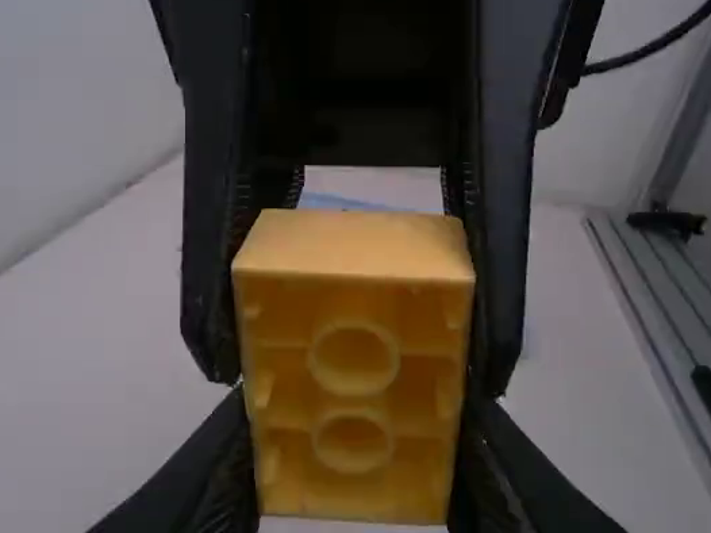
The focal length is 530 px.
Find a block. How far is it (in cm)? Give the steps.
Location: (354, 386)
Edge pixels: (242, 362), (465, 370)
Apparent size = √((465 − 242)² + (370 − 362)²) = 223 px
Real size ≈ 3.1 cm
Distance = focal length × real size ÷ apparent size = 530 × 3.1 ÷ 223 = 7.4 cm
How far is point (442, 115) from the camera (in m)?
0.129
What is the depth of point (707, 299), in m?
0.653
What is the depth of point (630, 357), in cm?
57.1
